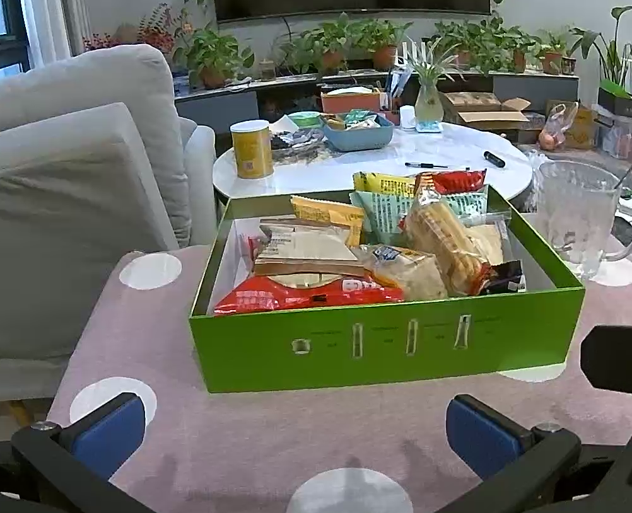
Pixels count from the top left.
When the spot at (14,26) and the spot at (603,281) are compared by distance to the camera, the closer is the spot at (603,281).
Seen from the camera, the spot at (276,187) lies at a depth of 0.972 metres.
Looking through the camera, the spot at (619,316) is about 0.366 metres away.
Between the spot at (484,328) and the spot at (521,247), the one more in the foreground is the spot at (484,328).
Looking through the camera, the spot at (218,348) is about 0.308 metres away.
